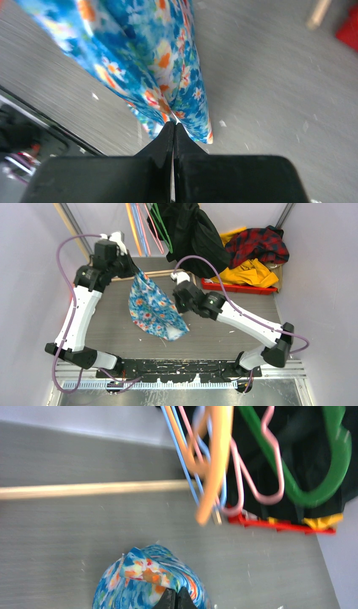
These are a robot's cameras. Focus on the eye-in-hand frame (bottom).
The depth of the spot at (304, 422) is 29.7 centimetres.
